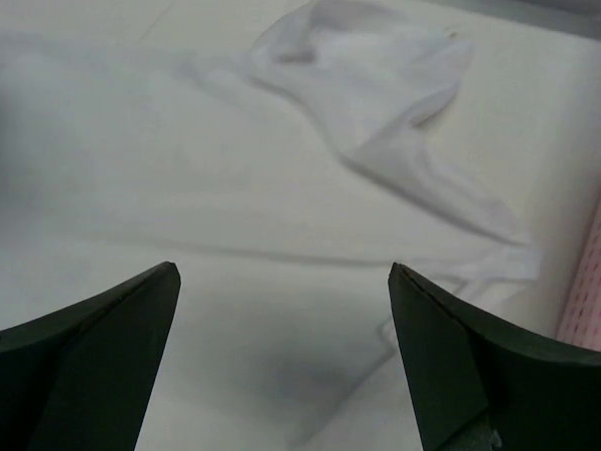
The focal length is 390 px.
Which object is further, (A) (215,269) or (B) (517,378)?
(A) (215,269)

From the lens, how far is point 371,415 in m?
0.27

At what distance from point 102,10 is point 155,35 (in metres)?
0.05

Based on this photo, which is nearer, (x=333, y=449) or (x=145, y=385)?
(x=145, y=385)

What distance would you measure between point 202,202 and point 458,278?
195mm

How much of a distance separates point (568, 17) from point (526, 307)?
23.4 cm

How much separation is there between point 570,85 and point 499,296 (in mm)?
171

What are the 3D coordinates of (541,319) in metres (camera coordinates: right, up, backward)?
(0.174, -0.067, -0.279)

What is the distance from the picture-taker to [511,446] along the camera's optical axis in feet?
0.23

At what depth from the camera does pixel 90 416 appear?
88 mm

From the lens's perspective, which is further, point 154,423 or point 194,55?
point 194,55

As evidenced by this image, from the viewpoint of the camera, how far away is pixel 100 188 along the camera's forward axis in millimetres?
293

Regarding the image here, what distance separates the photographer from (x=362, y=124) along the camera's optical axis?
29.6 cm

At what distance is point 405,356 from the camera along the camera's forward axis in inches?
5.08

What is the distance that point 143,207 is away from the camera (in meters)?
0.29

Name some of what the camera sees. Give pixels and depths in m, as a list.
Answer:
- crumpled sleeve [380,83]: 0.300 m

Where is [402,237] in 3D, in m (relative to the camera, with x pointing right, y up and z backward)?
(0.074, -0.008, -0.287)

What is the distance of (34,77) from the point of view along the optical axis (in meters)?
0.30
